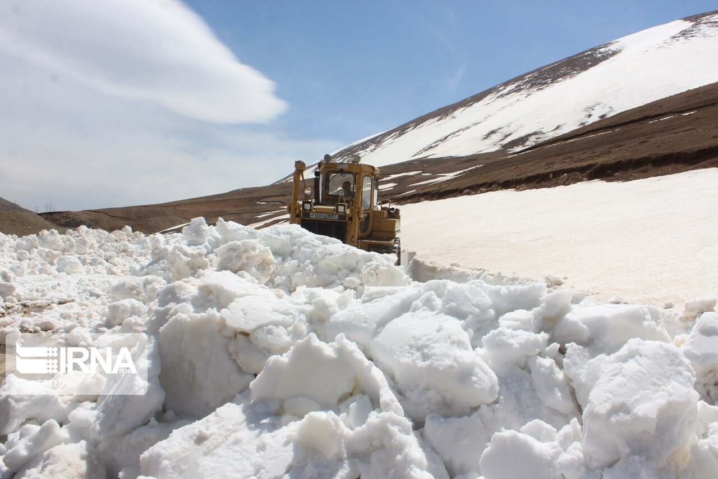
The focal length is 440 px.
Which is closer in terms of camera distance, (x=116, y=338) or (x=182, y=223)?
(x=116, y=338)

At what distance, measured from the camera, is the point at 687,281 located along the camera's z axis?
185 inches

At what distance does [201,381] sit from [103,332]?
2.18 meters

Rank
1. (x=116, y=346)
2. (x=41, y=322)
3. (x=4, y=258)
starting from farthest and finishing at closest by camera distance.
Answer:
1. (x=4, y=258)
2. (x=41, y=322)
3. (x=116, y=346)

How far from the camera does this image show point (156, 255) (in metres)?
6.76

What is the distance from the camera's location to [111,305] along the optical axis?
4824 mm

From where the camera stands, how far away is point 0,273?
6988 millimetres

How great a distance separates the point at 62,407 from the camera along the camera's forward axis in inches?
123

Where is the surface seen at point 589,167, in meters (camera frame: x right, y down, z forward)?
(9.48, -2.95, 17.94)

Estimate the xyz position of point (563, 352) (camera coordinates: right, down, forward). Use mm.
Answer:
(1325, 731, 2832)

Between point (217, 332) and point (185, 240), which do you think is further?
point (185, 240)

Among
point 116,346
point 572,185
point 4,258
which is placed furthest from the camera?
point 572,185

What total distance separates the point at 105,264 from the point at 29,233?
47.4 feet

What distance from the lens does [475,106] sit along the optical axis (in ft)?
257

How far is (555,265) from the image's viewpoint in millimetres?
6848

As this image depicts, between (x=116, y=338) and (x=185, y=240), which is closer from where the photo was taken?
(x=116, y=338)

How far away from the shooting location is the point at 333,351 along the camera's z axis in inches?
114

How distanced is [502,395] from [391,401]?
2.21ft

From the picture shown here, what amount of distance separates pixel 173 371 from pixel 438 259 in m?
6.52

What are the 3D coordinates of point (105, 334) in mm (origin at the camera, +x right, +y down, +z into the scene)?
(-2660, 993, 4578)

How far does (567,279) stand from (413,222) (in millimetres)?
12607

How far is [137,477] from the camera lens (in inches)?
100

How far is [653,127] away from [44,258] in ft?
91.7
